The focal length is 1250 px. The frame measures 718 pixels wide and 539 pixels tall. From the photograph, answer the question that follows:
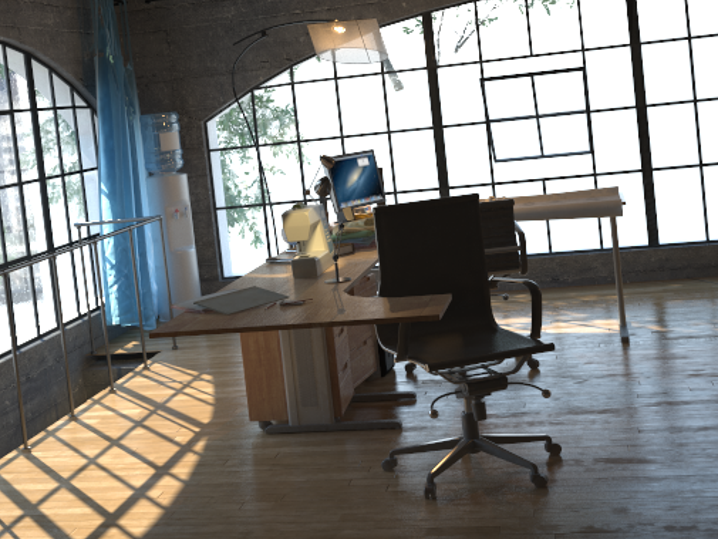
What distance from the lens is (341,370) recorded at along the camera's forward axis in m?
5.72

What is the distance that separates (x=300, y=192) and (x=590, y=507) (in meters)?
20.1

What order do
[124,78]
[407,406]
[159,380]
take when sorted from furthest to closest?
[124,78] → [159,380] → [407,406]

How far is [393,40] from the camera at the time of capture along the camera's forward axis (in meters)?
23.9

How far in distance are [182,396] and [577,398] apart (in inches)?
80.1

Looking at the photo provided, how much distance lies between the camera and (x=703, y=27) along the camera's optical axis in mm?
19791

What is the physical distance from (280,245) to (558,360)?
1822 cm

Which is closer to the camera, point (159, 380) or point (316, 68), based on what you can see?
point (159, 380)

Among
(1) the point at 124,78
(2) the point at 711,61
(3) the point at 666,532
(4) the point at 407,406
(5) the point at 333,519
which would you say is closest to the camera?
(3) the point at 666,532

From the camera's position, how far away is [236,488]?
4.85 meters

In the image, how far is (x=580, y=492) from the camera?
445 cm

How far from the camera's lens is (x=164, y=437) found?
5702 mm

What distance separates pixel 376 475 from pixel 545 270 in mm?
4088

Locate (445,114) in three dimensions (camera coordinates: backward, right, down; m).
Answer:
(-22.54, 1.55, -2.78)

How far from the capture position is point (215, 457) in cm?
530

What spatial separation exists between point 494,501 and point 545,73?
4394mm

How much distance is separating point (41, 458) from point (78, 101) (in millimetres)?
24098

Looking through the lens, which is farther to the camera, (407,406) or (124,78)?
(124,78)

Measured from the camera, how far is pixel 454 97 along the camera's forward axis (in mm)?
22523

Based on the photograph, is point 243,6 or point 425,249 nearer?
point 425,249

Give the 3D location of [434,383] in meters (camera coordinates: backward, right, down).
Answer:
(-6.25, 0.36, 0.55)

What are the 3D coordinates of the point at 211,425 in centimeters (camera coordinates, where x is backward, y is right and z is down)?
(-583, -69, 72)

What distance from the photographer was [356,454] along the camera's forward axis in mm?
5162
